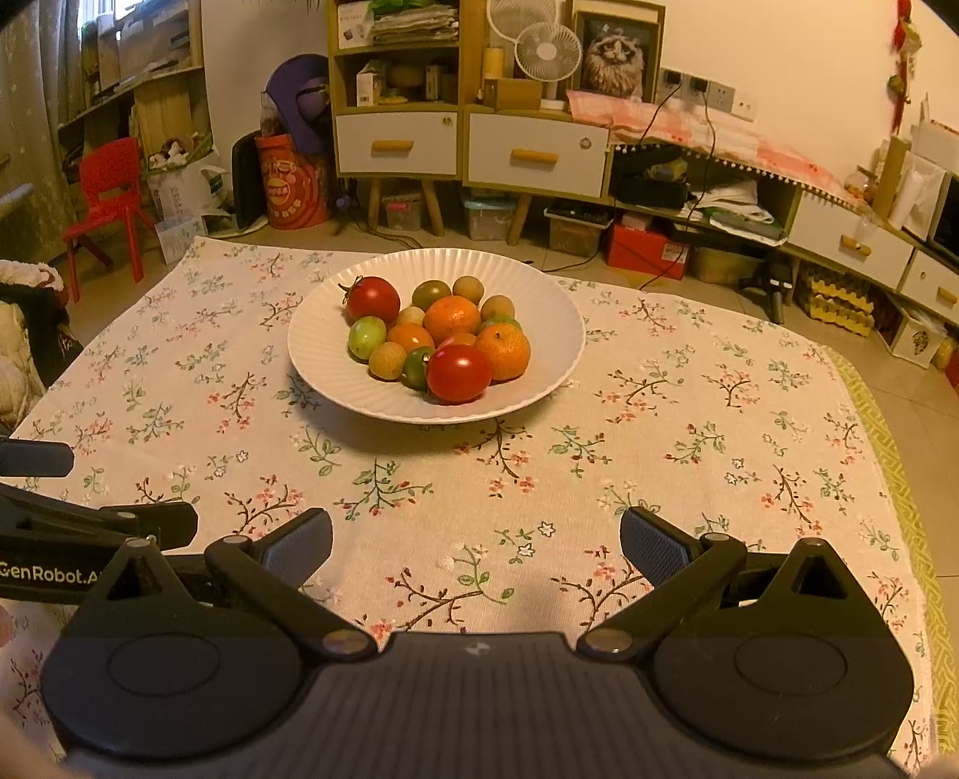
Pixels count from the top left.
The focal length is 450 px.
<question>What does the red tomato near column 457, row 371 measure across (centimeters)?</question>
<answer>Approx. 3.7 centimeters</answer>
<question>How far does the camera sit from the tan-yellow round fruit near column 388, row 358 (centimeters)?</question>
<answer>Approx. 28.1 centimeters</answer>
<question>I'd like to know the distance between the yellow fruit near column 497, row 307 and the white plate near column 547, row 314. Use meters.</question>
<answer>Approx. 0.039 meters</answer>
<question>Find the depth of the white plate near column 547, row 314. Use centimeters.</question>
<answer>Approx. 32.6 centimeters</answer>
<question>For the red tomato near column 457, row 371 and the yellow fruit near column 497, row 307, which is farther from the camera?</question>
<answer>The yellow fruit</answer>
